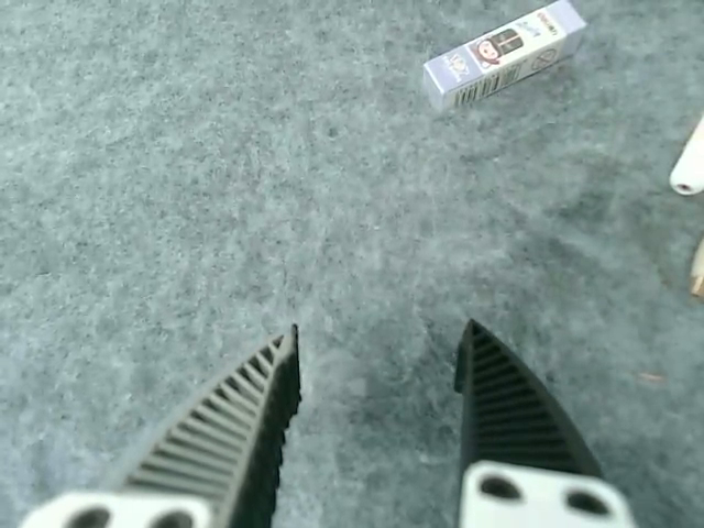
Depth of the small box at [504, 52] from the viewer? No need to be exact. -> 193 millimetres
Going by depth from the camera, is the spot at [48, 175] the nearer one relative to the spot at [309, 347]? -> No
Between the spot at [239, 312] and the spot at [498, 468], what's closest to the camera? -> The spot at [498, 468]
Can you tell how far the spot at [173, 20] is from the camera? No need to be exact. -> 235 millimetres
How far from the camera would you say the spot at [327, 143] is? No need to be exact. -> 205 millimetres
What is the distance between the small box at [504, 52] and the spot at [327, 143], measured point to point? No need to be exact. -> 77 millimetres
